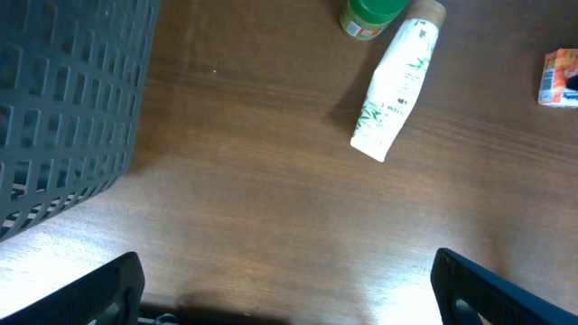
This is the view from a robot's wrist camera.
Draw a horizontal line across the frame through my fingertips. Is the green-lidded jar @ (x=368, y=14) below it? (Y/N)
N
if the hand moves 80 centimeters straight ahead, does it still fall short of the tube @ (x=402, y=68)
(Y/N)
N
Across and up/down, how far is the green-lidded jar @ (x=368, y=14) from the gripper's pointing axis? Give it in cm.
Right 9.1 centimeters; up 7.8 centimeters
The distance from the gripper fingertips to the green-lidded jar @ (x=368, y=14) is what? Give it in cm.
Approx. 33.8 centimeters
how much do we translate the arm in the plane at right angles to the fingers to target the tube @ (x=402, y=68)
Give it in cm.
Right 14.8 centimeters; up 1.5 centimeters
